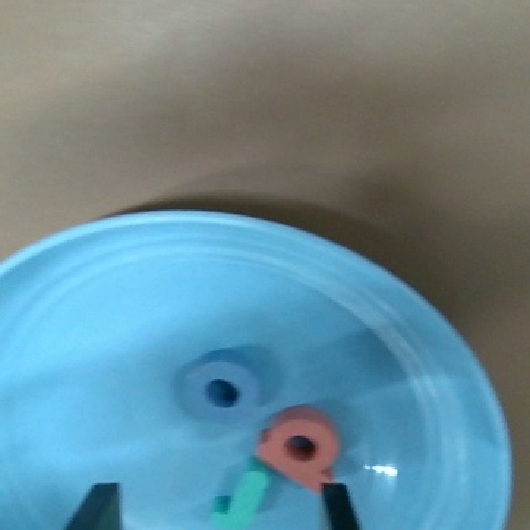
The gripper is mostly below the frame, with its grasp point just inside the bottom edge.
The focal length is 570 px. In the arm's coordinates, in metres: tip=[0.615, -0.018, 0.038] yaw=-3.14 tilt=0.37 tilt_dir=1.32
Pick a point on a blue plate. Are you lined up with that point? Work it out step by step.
Blue plate: at (56, 388)
Going straight down, the gripper lands at: (234, 429)
Gap right in the image ≈ -0.063 m
Gap up in the image ≈ 0.013 m
Image right, in the arm's axes = (cos(yaw), sin(yaw)) = (cos(-3.14), sin(-3.14)) = (-1.000, -0.002)
Image up, in the arm's axes = (-sin(yaw), cos(yaw)) = (0.002, -1.000)
Move = gap right × image right + gap up × image up = -0.063 × (-1.000, -0.002) + 0.013 × (0.002, -1.000) = (0.063, -0.013) m
Goal = tip + move = (0.615, -0.018) + (0.063, -0.013) = (0.678, -0.031) m
Distance to move = √(0.063² + (-0.013)²) = 0.064 m
Lined up (within 0.02 m)? 0.064 ≥ 0.02, so no
